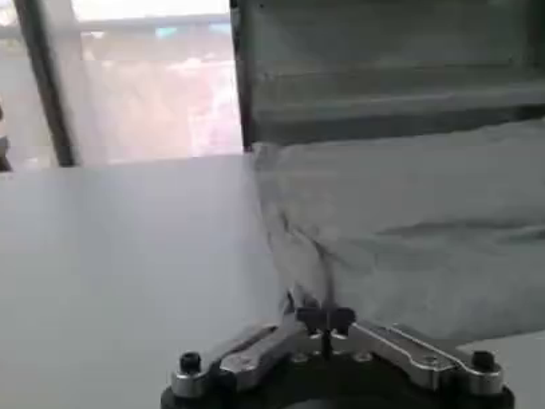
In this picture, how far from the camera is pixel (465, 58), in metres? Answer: 1.381
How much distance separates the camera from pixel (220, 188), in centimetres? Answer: 42.3
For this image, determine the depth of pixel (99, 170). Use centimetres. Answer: 49.0
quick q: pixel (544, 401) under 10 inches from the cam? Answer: yes
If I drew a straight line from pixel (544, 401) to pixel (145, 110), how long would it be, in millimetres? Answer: 1610
